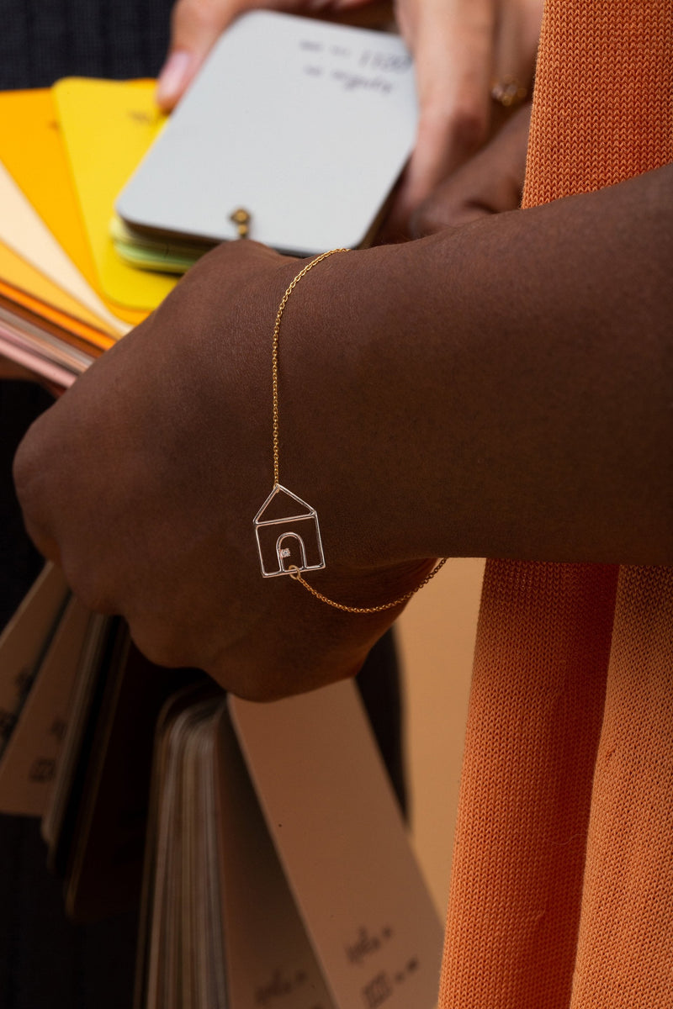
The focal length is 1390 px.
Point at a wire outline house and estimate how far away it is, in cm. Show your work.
Position in the image: (288, 536)
Edges: (279, 483), (289, 572)
Apparent span = sqrt((289 - 279)**2 + (572 - 483)**2) = 90 px
True span ~ 1.5 cm
Distance from the camera = focal length * true span / apparent span = 1390 * 1.5 / 90 = 23.2 cm
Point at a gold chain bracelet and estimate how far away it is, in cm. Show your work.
Position in the image: (294, 513)
Edges: (299, 271), (321, 600)
Apparent span = sqrt((321 - 299)**2 + (600 - 271)**2) = 330 px
True span ~ 5.4 cm
Distance from the camera = focal length * true span / apparent span = 1390 * 5.4 / 330 = 22.7 cm
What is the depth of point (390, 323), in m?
0.20
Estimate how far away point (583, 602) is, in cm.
23.3
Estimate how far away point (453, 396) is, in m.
0.20
